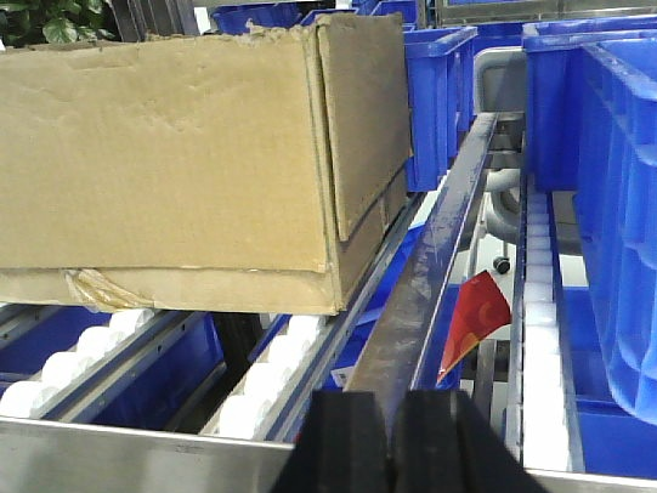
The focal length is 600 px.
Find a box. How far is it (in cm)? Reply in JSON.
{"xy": [170, 170], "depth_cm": 39.6}
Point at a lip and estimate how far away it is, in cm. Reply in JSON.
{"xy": [122, 468], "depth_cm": 30.2}
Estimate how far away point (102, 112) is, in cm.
38.7
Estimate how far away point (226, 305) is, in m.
0.438
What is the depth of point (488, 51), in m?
1.118
